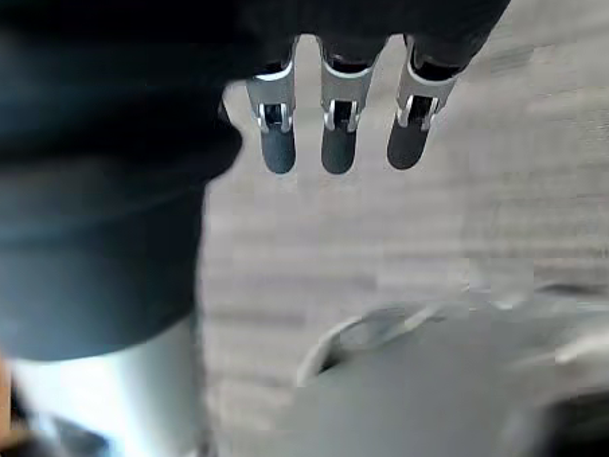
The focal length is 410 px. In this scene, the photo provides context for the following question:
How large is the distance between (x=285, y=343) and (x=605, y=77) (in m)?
0.58

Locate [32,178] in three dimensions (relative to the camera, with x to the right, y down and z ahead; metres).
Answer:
(-0.033, -0.006, 0.050)

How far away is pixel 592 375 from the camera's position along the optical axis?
7.00 inches

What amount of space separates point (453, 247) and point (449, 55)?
476mm

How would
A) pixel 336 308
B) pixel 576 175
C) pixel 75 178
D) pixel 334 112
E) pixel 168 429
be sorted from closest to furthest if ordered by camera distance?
1. pixel 75 178
2. pixel 168 429
3. pixel 334 112
4. pixel 576 175
5. pixel 336 308

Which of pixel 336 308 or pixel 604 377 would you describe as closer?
pixel 604 377

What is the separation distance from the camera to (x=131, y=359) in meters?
0.07

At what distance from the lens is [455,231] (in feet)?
1.80

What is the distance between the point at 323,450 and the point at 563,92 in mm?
522

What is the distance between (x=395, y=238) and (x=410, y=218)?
36 millimetres

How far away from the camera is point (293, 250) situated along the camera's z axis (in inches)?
27.06

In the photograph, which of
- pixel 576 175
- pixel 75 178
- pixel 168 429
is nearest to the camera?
pixel 75 178

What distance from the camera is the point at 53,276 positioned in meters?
0.06

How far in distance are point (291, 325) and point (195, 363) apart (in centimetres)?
63.2

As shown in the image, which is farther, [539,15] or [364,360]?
[539,15]

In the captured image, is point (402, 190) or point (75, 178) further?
point (402, 190)

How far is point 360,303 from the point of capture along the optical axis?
61.9 cm

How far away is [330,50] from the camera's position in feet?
0.41

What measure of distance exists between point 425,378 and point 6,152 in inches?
7.02

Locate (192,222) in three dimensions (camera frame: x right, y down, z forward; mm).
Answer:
(-18, -1, 67)

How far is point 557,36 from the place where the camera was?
0.50 metres

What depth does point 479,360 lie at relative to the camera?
7.58 inches

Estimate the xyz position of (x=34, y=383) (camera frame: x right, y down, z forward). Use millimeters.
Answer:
(-44, 25, 65)
